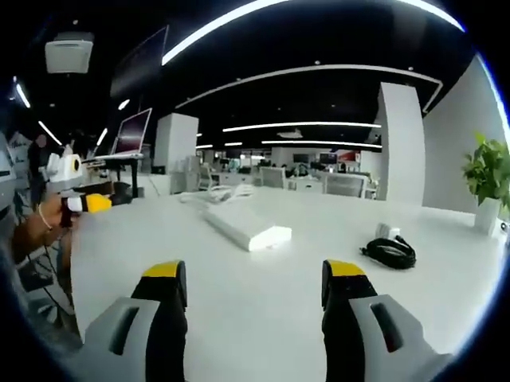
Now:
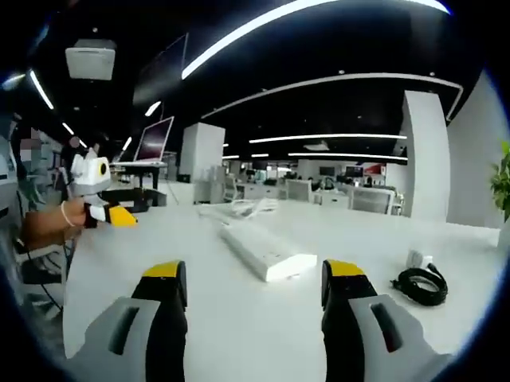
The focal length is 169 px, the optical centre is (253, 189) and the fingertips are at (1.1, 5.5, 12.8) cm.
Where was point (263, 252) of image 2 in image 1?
[244, 226]
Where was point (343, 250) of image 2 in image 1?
[319, 227]
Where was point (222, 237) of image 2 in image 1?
[205, 219]
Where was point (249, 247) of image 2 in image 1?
[232, 224]
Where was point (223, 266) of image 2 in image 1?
[210, 242]
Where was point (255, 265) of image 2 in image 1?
[237, 238]
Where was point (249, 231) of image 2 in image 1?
[229, 212]
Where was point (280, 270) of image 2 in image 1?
[261, 240]
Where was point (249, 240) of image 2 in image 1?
[230, 219]
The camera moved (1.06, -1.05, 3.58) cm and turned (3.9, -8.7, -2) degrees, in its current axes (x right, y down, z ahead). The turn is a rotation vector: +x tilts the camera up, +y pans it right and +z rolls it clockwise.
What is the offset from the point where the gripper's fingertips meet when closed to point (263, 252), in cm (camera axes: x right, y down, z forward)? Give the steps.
Match in image 1: (244, 226)
Lens distortion: too large to triangulate
Estimated depth ≈ 24.8 cm
Right of the camera ≈ 1.5 cm
Down from the camera ≈ 9.8 cm
Offset = (right, down, depth) - fingertips = (1.5, 9.8, 24.8) - (1.1, 5.5, 12.8) = (0.4, 4.3, 12.0) cm
Between the fingers? no
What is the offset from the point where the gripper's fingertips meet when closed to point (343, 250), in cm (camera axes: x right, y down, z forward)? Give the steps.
Match in image 1: (319, 227)
Lens distortion: too large to triangulate
Estimated depth ≈ 31.0 cm
Right of the camera ≈ 19.5 cm
Down from the camera ≈ 13.1 cm
Offset = (right, down, depth) - fingertips = (19.5, 13.1, 31.0) - (1.1, 5.5, 12.8) = (18.4, 7.6, 18.2) cm
Between the fingers? no
